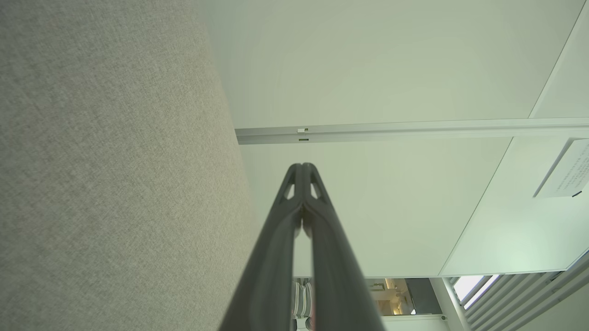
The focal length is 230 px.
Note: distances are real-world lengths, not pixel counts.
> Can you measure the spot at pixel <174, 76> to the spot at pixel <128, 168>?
Approximately 11.4 cm
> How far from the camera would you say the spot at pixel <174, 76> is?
Approximately 23.6 cm
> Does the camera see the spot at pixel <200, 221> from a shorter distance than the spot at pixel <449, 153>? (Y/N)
Y
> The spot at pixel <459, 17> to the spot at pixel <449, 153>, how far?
Approximately 42.9 cm
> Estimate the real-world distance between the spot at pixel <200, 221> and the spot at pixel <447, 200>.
Approximately 97.1 cm
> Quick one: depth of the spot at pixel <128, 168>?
Approximately 17.4 cm
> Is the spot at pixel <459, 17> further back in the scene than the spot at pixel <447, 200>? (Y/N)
N
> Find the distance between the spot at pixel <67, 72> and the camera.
Approximately 13.0 cm
